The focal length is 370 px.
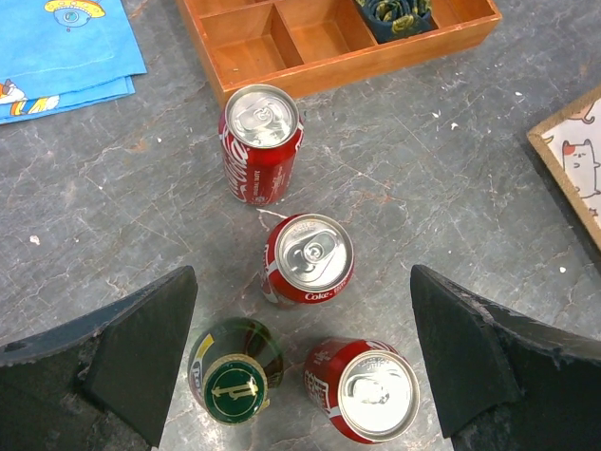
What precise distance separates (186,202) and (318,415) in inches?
9.12

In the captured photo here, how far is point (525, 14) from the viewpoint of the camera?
1.654ft

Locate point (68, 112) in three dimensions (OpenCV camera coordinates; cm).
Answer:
(-23.1, -11.3, 36.9)

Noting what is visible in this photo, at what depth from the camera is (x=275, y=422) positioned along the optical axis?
32.1 centimetres

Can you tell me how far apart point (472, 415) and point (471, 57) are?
1.612 feet

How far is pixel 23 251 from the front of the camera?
0.328 meters

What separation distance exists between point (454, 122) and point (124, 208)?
1.228 ft

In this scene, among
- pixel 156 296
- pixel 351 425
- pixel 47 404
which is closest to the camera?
pixel 47 404

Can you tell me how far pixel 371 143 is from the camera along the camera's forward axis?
1.348 feet

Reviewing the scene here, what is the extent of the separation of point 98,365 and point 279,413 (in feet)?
0.913

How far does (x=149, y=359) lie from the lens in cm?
10.6

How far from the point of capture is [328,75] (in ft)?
1.293

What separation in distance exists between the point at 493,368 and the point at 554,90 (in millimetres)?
531

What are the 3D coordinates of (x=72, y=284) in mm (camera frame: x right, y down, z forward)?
(-201, 52, 327)

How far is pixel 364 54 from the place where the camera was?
15.13 inches

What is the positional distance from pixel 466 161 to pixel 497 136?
0.059m

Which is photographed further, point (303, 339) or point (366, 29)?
point (366, 29)

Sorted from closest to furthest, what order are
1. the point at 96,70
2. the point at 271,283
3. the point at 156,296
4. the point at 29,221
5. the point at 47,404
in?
the point at 47,404
the point at 156,296
the point at 271,283
the point at 29,221
the point at 96,70

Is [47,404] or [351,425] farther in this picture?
[351,425]

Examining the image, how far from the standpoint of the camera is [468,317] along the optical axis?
94mm

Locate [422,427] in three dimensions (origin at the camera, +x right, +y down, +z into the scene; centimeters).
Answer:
(11.2, 18.6, 33.7)

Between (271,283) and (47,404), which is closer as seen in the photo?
(47,404)

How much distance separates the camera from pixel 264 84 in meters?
0.278
